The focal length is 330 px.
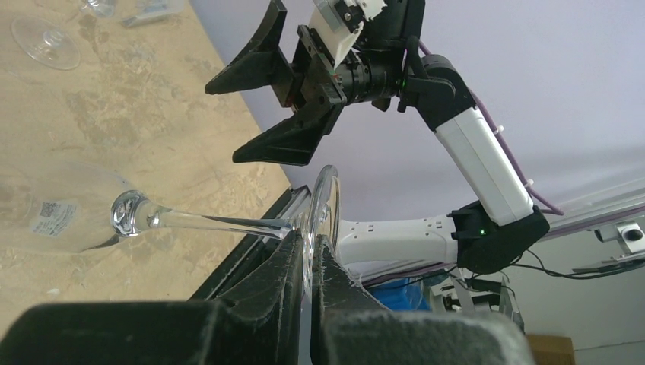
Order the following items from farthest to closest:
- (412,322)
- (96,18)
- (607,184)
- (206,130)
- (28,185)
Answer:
1. (607,184)
2. (206,130)
3. (96,18)
4. (28,185)
5. (412,322)

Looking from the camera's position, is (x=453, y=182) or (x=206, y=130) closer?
(x=206, y=130)

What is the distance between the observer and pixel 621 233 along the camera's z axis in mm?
665

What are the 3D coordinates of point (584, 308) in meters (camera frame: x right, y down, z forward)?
(1.737, 0.831, 2.183)

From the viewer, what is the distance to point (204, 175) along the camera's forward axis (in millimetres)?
548

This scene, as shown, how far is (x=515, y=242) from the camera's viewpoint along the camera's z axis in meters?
0.440

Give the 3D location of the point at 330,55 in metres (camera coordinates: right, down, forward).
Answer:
(0.003, -0.120, 0.302)

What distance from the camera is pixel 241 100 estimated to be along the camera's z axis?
73.6 centimetres

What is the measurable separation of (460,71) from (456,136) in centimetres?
38.0

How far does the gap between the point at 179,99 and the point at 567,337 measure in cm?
289.9

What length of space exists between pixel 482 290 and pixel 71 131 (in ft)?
3.376

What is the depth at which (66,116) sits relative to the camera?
0.380 m

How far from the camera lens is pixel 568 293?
2.156m

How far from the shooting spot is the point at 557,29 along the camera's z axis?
63.1 cm

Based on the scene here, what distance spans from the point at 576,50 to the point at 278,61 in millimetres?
627

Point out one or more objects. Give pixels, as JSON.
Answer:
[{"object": "bowl", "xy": [61, 217]}]

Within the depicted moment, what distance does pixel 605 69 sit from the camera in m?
0.643

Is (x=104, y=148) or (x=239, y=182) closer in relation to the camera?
(x=104, y=148)
